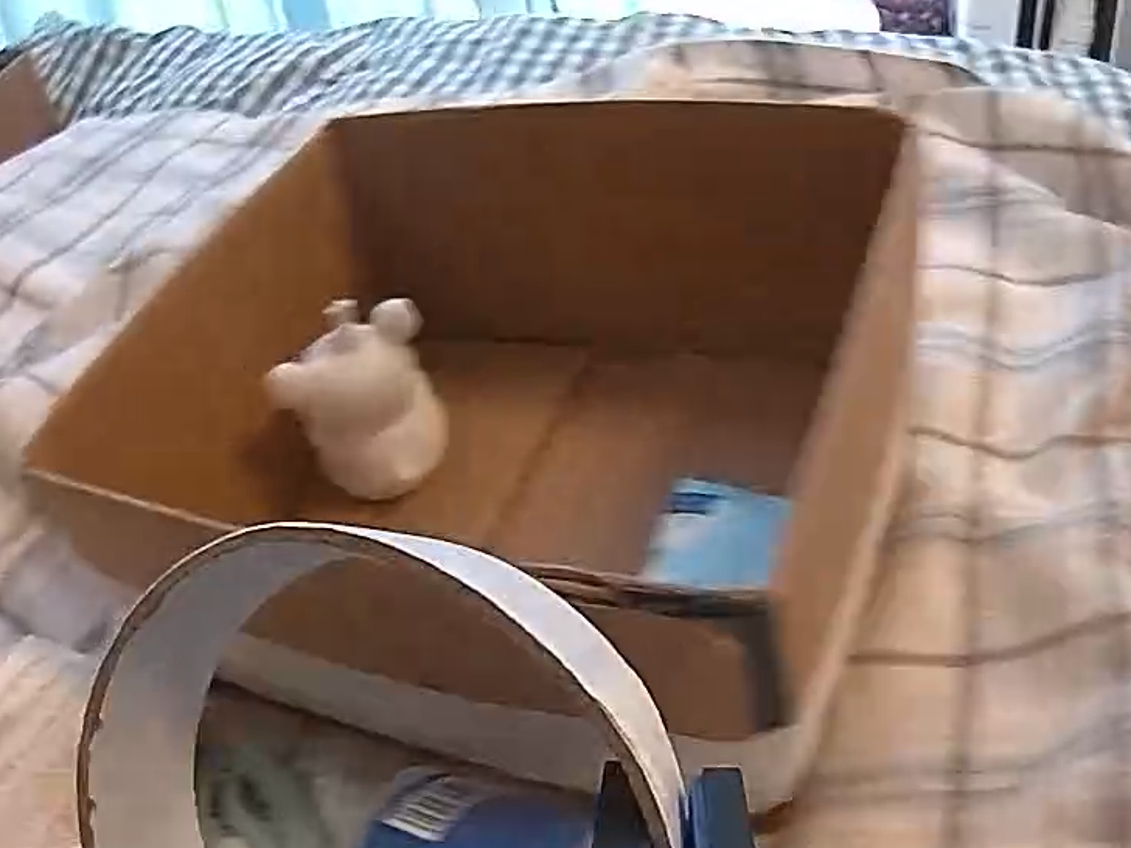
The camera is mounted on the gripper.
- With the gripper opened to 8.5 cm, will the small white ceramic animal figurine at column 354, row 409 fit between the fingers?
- yes
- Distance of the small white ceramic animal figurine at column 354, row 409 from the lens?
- 309 mm or so.
